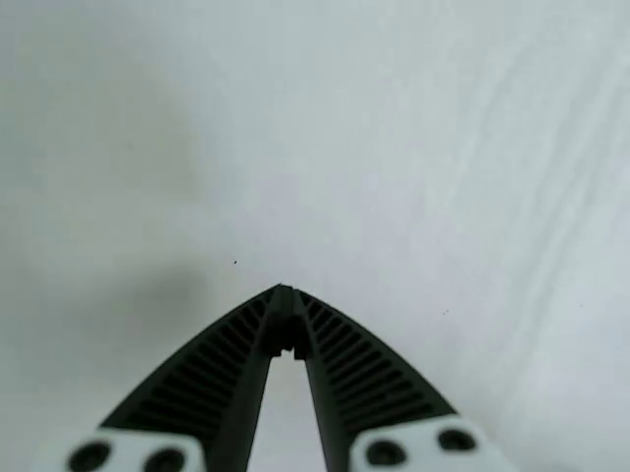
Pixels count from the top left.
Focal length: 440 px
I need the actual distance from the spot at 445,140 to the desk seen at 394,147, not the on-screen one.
roughly 1.7 centimeters
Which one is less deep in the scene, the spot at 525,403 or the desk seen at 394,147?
the desk seen at 394,147
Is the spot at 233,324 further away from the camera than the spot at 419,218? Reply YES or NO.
NO
